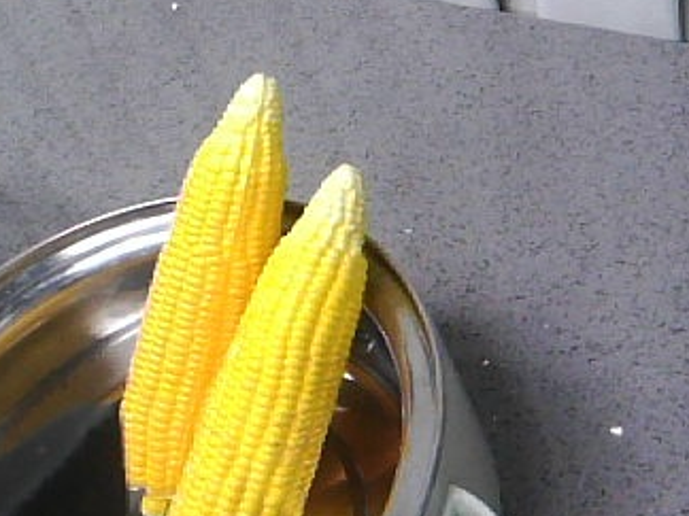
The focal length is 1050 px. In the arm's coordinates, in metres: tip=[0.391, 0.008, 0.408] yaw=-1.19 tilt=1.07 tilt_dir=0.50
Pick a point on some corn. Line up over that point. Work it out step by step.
Corn: pixel (237, 510)
Where the gripper would land: below the image
Offset right in the image ~ -0.135 m
Offset up in the image ~ 0.120 m
Image right, in the arm's axes = (cos(yaw), sin(yaw)) = (cos(-1.19), sin(-1.19)) = (0.372, -0.928)
Image up, in the arm's axes = (-sin(yaw), cos(yaw)) = (0.928, 0.372)
Move = offset right * image right + offset up * image up = -0.135 * (0.372, -0.928) + 0.120 * (0.928, 0.372) = (0.061, 0.170) m
Goal = tip + move = (0.391, 0.008) + (0.061, 0.170) = (0.452, 0.178) m
Length of the move = sqrt(0.061**2 + 0.170**2) = 0.181 m
Lined up to begin with (within 0.02 m)? 0.181 >= 0.02, so no
